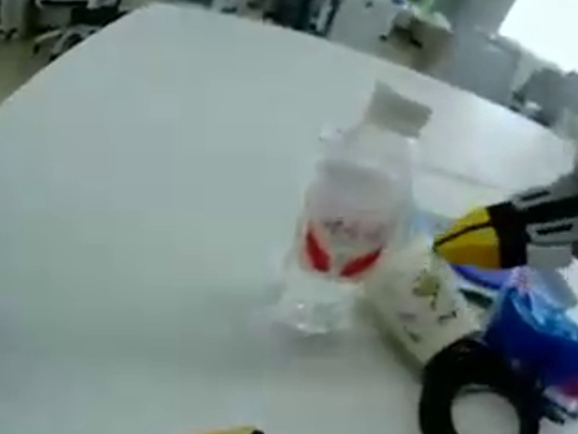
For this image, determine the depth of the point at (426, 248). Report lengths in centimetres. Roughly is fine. 29 centimetres
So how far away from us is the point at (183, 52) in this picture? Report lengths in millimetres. 662 millimetres
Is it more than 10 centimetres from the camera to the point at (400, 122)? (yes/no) yes
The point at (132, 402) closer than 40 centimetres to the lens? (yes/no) yes
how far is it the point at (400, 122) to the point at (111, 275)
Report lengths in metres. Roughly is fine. 0.23 metres
